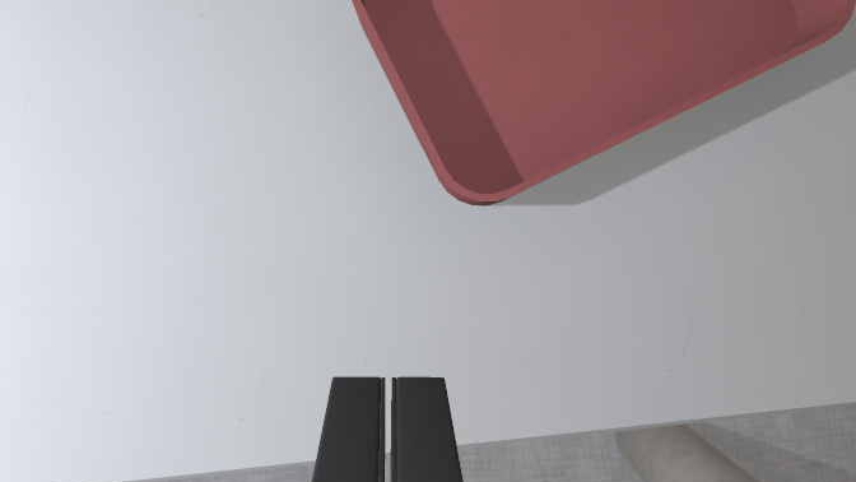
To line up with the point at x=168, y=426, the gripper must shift left.
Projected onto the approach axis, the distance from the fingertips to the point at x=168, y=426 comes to 9.5 centimeters.
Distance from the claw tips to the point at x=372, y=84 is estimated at 15.8 centimeters.
